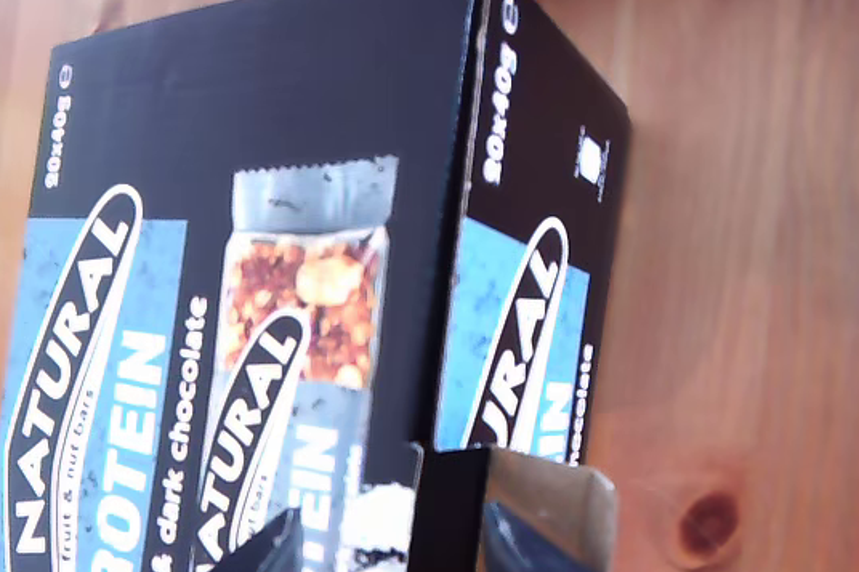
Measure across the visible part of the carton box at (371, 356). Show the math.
Physical size ≈ 15.7 cm
Edge pixels: (17, 305), (589, 388)
Apparent size = √((589 − 17)² + (388 − 305)²) = 578 px
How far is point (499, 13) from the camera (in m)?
0.13
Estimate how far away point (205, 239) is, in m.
0.16
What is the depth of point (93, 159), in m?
0.19
